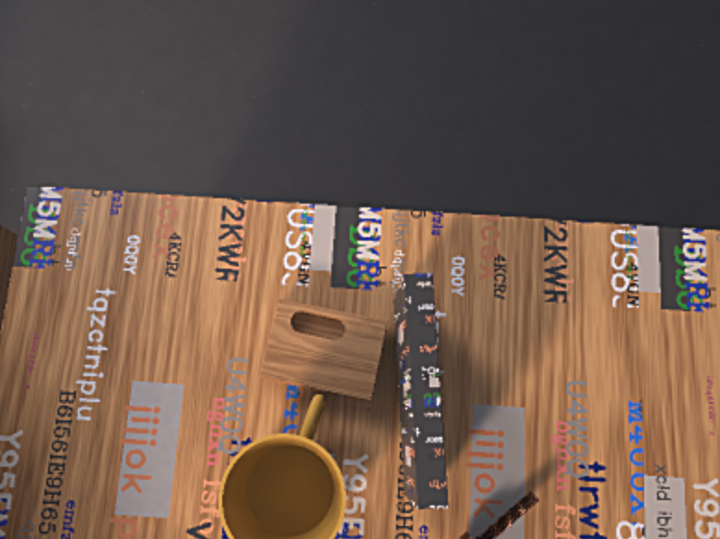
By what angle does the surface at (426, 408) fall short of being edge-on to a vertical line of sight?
90°.
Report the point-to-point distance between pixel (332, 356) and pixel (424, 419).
12.2 centimetres.
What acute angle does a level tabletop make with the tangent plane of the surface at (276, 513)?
0°.
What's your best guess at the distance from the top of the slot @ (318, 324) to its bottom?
1.1 centimetres.
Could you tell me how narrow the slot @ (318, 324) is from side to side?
2.1 centimetres.
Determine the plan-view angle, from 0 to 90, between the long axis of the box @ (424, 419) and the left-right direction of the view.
87°.
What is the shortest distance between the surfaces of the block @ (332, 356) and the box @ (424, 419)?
0.8 centimetres.
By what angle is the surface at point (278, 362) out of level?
0°.
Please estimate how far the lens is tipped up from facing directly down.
15°.
